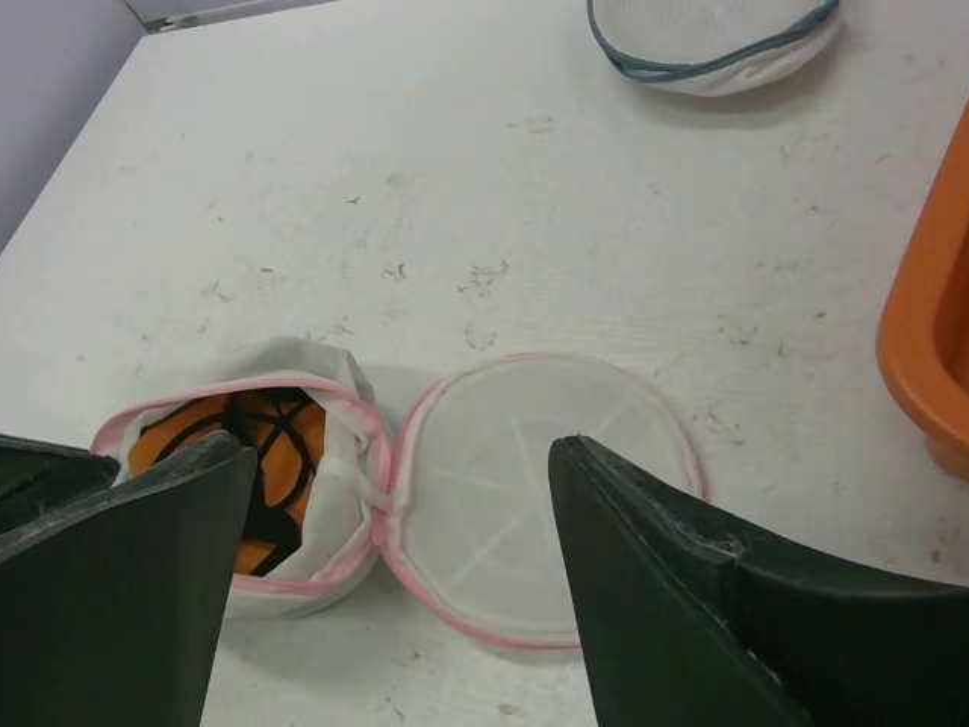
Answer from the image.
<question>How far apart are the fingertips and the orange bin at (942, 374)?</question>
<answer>20.3 centimeters</answer>
